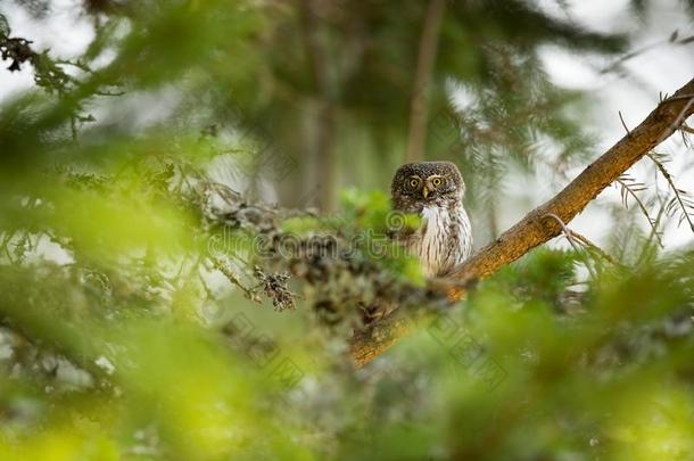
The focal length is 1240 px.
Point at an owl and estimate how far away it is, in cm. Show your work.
Pixel: (435, 214)
Edge pixels: (421, 162), (448, 270)
Apparent size = √((448 - 421)² + (270 - 162)²) = 111 px
Real size ≈ 10.5 cm
Distance from the camera = focal length · real size / apparent size = 1240 · 10.5 / 111 = 117.3 cm
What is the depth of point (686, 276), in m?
0.67
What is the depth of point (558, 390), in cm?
69.0
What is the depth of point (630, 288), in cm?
67.8
